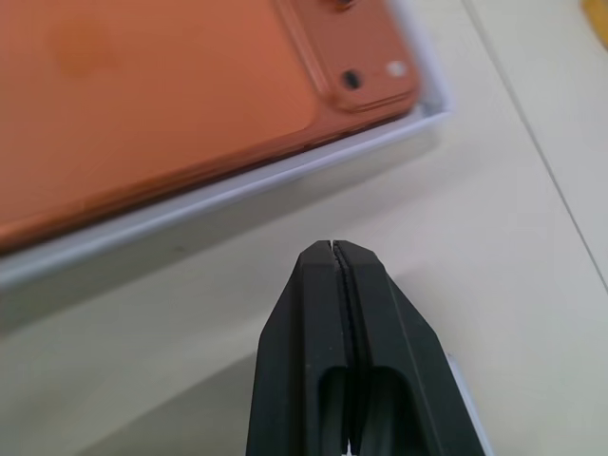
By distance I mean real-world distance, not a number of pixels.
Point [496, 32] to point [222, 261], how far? 0.189m
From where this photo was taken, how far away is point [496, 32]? 0.195m
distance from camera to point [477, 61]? 0.183m
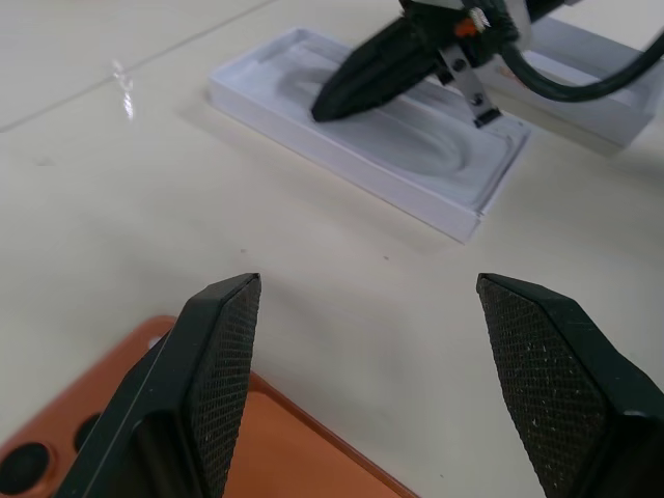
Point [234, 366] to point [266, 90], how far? 0.221m
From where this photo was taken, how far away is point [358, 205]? 0.211m
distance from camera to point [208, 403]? 0.065m
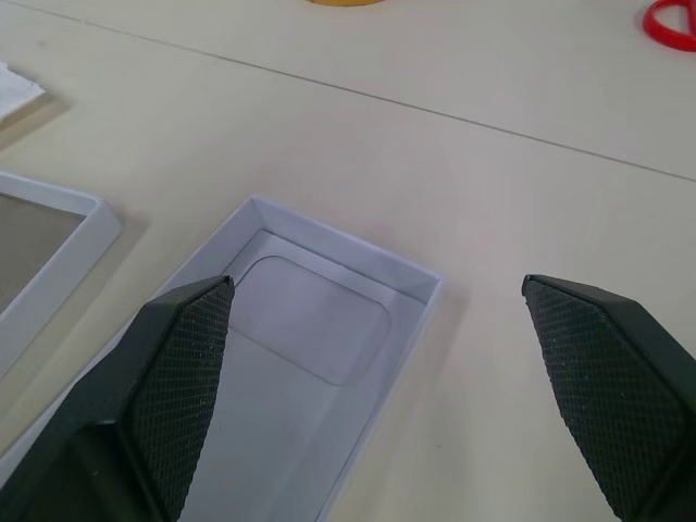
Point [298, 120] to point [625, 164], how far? 0.190m
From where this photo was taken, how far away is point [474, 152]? 0.243m
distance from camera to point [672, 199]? 0.218m
